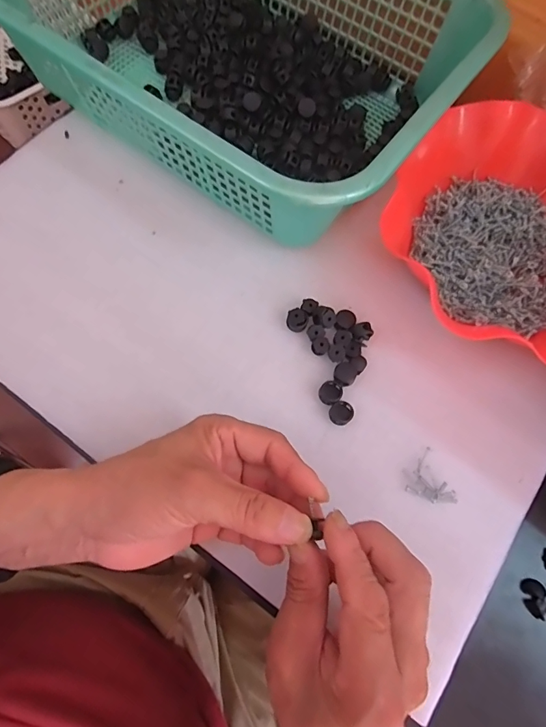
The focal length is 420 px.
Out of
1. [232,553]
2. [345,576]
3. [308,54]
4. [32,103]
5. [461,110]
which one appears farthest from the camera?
[32,103]

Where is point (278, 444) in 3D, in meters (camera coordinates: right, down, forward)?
(0.003, 0.046, 0.243)

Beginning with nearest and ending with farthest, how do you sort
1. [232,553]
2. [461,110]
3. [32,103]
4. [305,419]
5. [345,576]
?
1. [345,576]
2. [232,553]
3. [305,419]
4. [461,110]
5. [32,103]

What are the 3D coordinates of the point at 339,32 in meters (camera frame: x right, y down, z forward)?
(0.069, -0.343, 0.438)

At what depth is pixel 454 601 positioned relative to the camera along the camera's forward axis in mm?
284

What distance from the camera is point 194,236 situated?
0.37 m

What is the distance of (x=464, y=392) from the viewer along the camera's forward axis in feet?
1.11

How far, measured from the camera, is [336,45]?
0.44 m

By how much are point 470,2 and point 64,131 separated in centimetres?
37.3

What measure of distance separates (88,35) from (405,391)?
1.510ft

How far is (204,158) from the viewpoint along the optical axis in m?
0.32

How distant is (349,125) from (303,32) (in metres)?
0.12

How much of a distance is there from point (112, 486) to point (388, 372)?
0.720 feet

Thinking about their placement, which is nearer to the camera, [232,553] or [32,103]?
[232,553]

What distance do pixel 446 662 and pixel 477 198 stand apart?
35.8cm

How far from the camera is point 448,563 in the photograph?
11.49 inches

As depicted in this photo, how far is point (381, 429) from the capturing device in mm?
320

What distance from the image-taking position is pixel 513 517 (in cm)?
30.4

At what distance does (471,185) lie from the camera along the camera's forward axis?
376 millimetres

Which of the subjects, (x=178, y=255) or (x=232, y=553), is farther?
(x=178, y=255)

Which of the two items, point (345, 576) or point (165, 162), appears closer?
point (345, 576)

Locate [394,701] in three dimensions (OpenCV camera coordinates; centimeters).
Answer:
(5.2, 14.6, 18.2)

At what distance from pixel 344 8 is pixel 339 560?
0.50 metres
